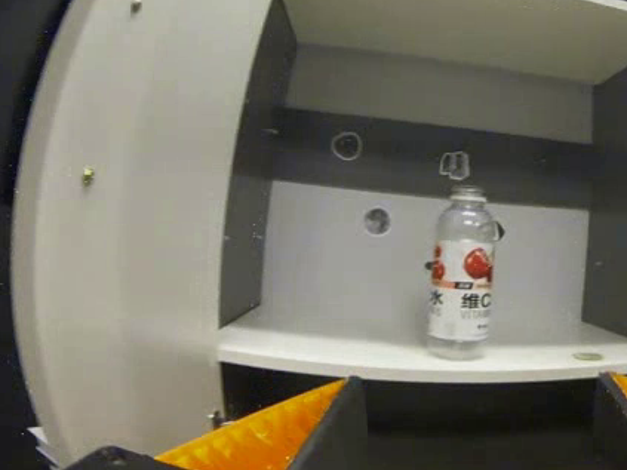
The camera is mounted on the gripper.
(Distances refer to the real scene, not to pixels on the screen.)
The straight-line distance between pixel column 129, row 177 and pixel column 252, row 350 is 25 cm.
Measured from the camera, pixel column 129, row 177 is 23 cm away.
With pixel column 252, row 350 set to zero depth, pixel column 498, row 304 sits at 22 cm.
